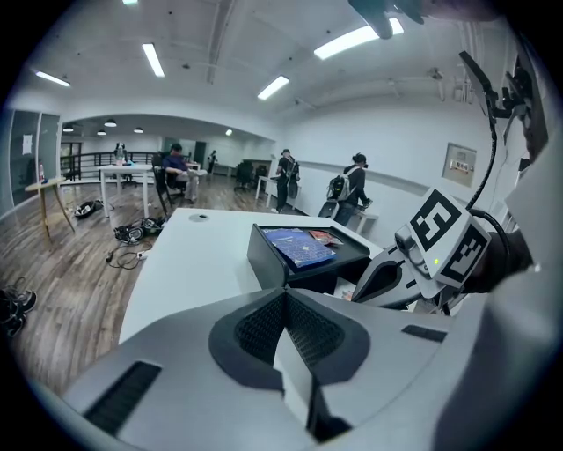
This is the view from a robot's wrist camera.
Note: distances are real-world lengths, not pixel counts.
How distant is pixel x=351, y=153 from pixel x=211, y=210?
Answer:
9.3ft
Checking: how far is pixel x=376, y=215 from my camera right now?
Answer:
6.5ft
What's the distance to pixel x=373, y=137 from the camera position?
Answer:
6.3ft
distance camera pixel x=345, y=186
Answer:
5.9ft
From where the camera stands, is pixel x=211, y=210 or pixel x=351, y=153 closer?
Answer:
pixel x=211, y=210
